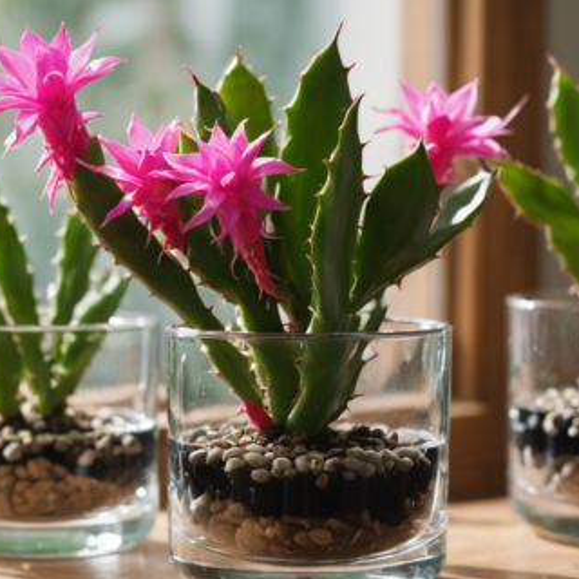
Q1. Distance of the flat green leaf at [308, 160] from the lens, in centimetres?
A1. 71.5 cm

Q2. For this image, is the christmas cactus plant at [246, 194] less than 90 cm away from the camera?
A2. Yes

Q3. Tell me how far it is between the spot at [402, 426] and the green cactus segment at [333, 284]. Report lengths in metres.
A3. 0.070 m

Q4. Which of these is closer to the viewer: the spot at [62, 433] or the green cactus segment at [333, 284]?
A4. The green cactus segment at [333, 284]

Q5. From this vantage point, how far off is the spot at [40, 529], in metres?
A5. 0.786 m

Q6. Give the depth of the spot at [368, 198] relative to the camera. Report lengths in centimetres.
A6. 69.7 cm

